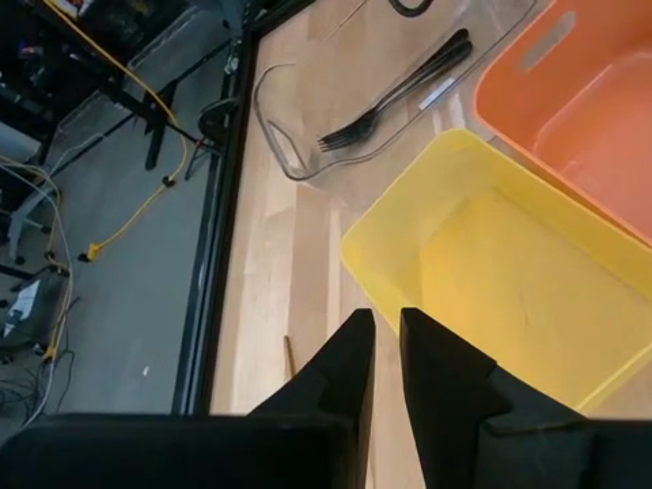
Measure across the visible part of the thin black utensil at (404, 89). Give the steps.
Actual size ≈ 17.7 cm
Opposite edges: (327, 152), (467, 40)
Size in the image = √((467 - 327)² + (152 - 40)²) = 179 px
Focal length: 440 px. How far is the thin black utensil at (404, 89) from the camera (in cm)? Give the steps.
Depth = focal length × actual size / size in the image = 440 × 17.7 / 179 = 43.5 cm
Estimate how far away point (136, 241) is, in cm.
259.2
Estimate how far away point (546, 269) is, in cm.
30.0
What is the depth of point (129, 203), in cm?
285.8
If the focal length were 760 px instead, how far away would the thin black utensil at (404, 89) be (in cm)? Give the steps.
Depth = focal length × actual size / size in the image = 760 × 17.7 / 179 = 75.2 cm
